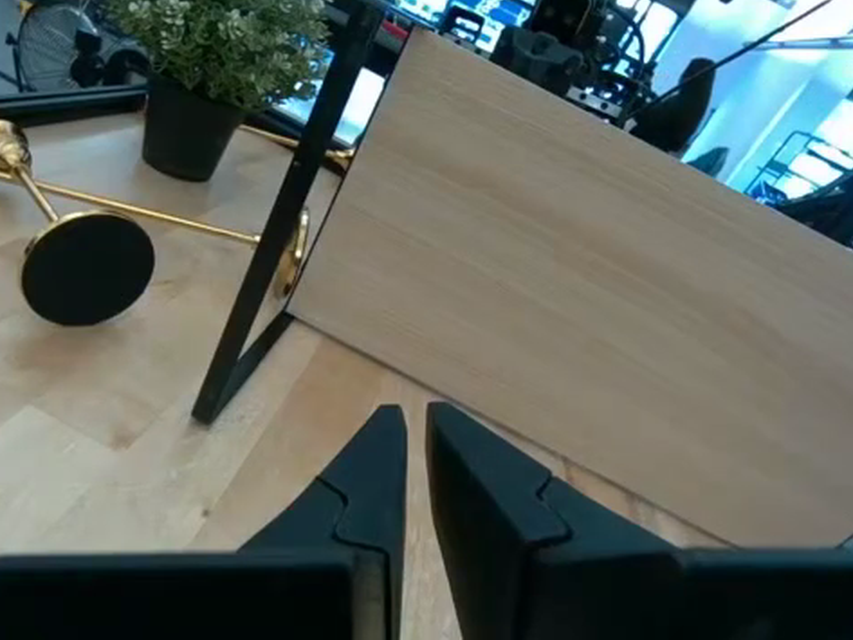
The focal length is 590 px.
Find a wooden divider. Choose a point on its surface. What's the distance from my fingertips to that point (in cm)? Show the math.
Where the fingertips would meet: pixel (410, 422), depth ≈ 11.0 cm
Wooden divider: pixel (574, 285), depth ≈ 35.8 cm
Ahead = object depth - fingertip depth = 35.8 - 11.0 = 24.8 cm
Right of the fingertips ≈ 12.4 cm
Down from the fingertips ≈ -4.1 cm
Total distance = √(ahead² + right² + down²) = √(24.8² + 12.4² + (-4.1)²) = 28.0 cm
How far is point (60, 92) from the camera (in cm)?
54.8
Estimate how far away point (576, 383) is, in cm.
38.5
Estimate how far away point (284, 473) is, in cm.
28.7
